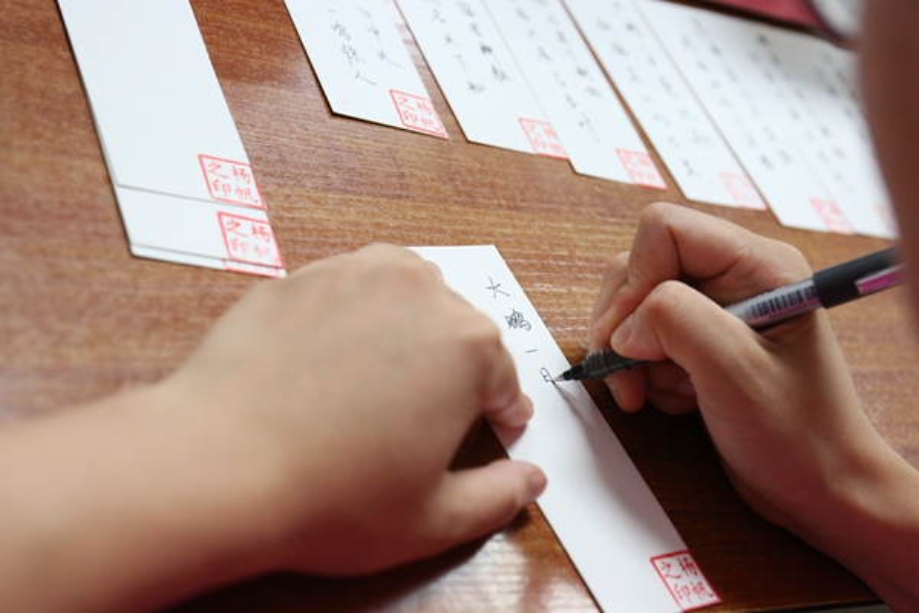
Before I do anything, I need to know how wide the pen is.
Answer:
0.4 in
What is the true length of the red seal stamp at (230, 181), not its size in pixels?
1: 1.5 in
2: 0.9 in
Answer:
2: 0.9 in
Planning a pinch grasp on the red seal stamp at (230, 181): how wide is it?
1: 1.1 in
2: 0.5 in
Answer:
2: 0.5 in
Next, the distance between the red seal stamp at (230, 181) and the pen at (777, 305).
1: 10.6 in
2: 6.4 in
Answer:
2: 6.4 in
Okay, and how long is the red ink stamp on card at (250, 241)?
1: 0.9 in
2: 1.8 in
Answer:
1: 0.9 in
How far is the red ink stamp on card at (250, 241) from where the picture was taken?
1: 3.9 in
2: 6.9 in
3: 21.7 in
4: 12.2 in
Answer:
4: 12.2 in
Can you estimate how wide the red ink stamp on card at (250, 241) actually is?
1: 0.5 in
2: 1.9 in
3: 1.0 in
Answer:
1: 0.5 in
